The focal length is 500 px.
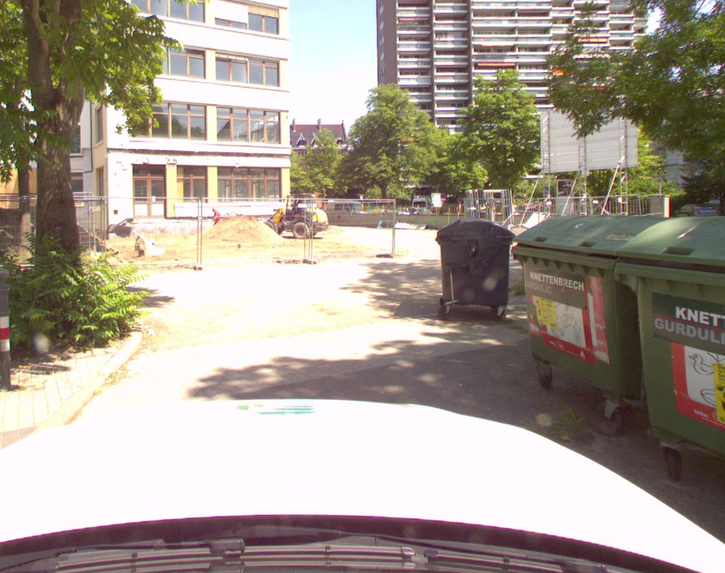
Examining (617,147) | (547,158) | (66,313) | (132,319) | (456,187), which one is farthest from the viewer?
(456,187)

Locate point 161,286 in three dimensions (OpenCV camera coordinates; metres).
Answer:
(-4.45, 0.03, 10.52)

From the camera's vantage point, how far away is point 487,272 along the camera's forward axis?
7539 mm

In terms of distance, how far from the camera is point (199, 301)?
8.62 m

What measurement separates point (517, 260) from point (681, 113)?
9.05 m

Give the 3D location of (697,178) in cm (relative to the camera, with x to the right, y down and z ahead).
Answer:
(2744, -928, 4719)

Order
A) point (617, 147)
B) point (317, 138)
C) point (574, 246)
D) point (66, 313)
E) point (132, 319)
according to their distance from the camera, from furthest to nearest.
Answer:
point (317, 138), point (617, 147), point (132, 319), point (66, 313), point (574, 246)

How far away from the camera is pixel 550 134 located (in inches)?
1181

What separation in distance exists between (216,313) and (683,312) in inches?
245

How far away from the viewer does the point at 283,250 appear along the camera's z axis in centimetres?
1984

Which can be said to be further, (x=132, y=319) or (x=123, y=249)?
(x=123, y=249)

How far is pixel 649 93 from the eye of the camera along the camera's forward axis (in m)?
11.6

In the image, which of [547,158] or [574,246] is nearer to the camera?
[574,246]

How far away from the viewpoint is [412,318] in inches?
302

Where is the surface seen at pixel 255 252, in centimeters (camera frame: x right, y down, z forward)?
(-415, -124, 1867)

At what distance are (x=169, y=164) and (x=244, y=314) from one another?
26750 millimetres

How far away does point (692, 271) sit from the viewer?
9.63 feet

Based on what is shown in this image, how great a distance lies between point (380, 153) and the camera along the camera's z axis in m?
45.2

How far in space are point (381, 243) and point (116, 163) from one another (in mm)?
17505

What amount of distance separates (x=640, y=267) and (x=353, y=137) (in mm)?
44179

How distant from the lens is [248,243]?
23.2 metres

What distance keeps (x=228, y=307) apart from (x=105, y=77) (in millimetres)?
4410

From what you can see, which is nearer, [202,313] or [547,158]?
[202,313]
